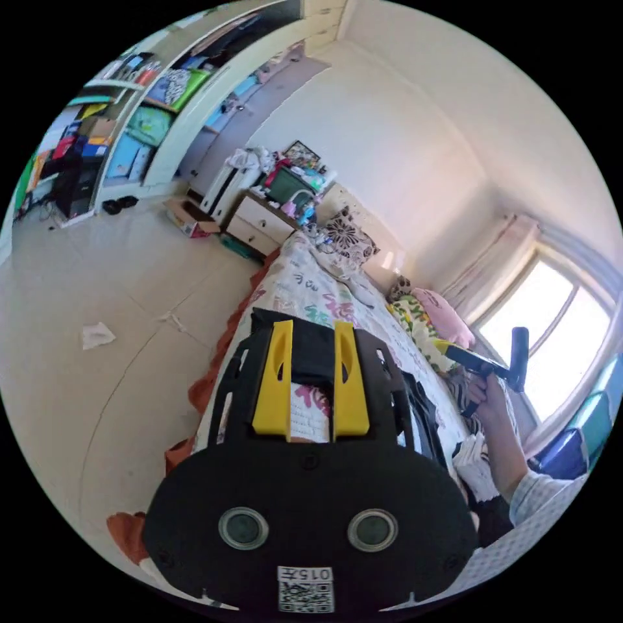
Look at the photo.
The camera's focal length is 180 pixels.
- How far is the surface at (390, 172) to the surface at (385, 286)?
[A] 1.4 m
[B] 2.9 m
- A
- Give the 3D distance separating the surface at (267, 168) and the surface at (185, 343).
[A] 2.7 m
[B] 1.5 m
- B
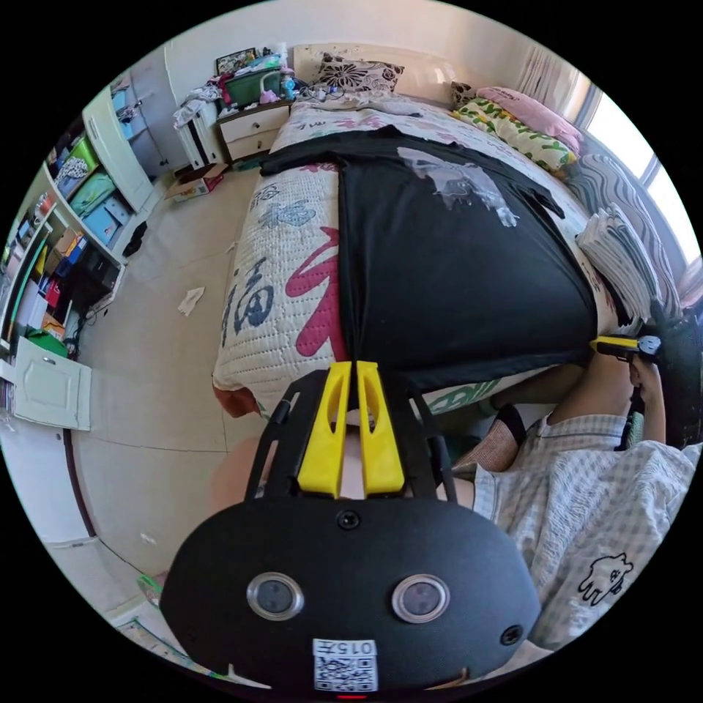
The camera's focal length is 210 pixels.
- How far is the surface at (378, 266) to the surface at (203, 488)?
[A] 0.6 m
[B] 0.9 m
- B
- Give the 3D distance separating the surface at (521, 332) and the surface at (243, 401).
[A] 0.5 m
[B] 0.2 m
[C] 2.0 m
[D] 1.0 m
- A
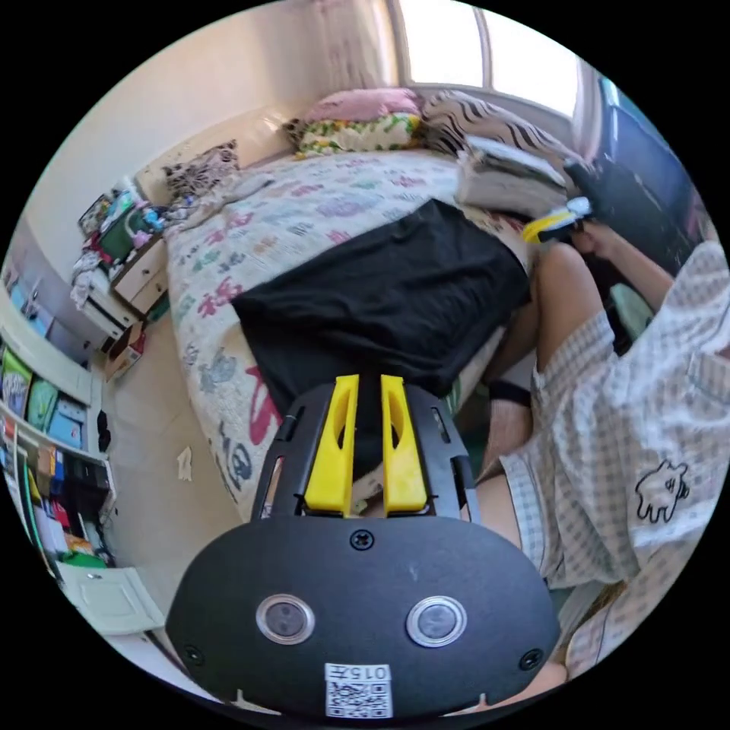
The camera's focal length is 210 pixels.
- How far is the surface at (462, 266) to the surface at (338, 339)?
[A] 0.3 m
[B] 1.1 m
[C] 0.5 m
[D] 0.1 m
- A
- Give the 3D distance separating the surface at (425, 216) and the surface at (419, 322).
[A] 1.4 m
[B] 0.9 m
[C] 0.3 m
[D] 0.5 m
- C
